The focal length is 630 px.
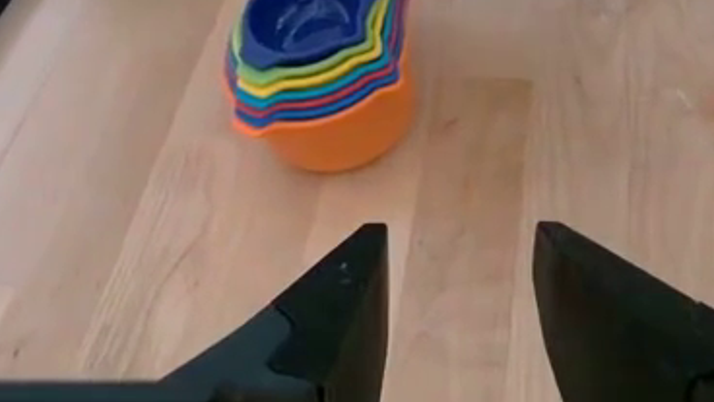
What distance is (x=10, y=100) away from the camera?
383mm

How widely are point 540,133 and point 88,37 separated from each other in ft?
0.920

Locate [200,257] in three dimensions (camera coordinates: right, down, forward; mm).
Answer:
(-72, 26, 303)

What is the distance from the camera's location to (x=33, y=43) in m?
0.402

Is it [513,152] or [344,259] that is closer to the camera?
[344,259]

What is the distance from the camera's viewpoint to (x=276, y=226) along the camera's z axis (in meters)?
0.301

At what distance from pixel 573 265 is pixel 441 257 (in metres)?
0.191

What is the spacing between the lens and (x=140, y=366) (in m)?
0.284

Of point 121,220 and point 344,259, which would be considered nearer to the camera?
point 344,259

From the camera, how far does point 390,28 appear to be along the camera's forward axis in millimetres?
261

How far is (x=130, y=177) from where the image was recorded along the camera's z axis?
334 mm

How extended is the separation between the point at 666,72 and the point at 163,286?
259 mm

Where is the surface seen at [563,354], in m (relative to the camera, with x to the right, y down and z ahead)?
(0.030, 0.022, 0.090)

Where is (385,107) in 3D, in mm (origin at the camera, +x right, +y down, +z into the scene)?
(13, -41, 274)

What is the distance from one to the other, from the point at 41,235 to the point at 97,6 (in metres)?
0.160

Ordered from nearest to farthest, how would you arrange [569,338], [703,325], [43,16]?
[703,325], [569,338], [43,16]

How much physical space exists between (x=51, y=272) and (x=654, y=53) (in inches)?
12.36

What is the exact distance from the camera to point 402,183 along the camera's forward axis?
296 mm

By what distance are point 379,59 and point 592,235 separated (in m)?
0.117

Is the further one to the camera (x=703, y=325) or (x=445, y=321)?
(x=445, y=321)

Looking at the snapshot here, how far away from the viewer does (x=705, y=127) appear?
27.2 cm

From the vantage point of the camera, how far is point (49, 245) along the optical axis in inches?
12.83

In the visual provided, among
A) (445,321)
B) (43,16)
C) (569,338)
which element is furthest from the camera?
(43,16)
